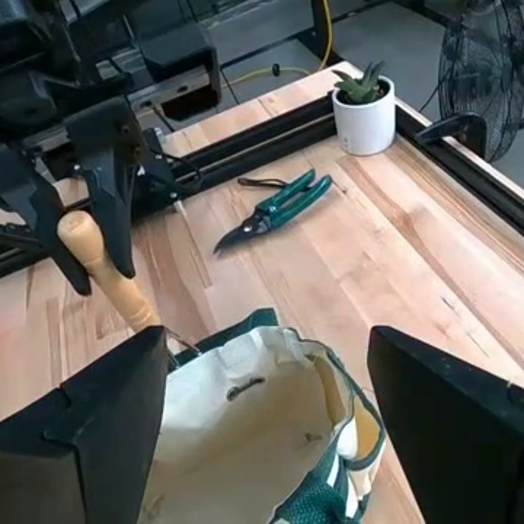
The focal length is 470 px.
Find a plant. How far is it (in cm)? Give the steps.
Position in the image: (363, 89)
Endpoints: (339, 89), (379, 81)
Size in the image = sqrt((379 - 339)**2 + (89 - 81)**2) = 41 px
True size ~ 5.0 cm
Distance from the camera = focal length * true size / size in the image = 470 * 5.0 / 41 = 57.3 cm
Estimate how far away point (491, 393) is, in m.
0.072
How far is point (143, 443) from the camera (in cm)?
8.5
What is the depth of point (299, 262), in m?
0.527
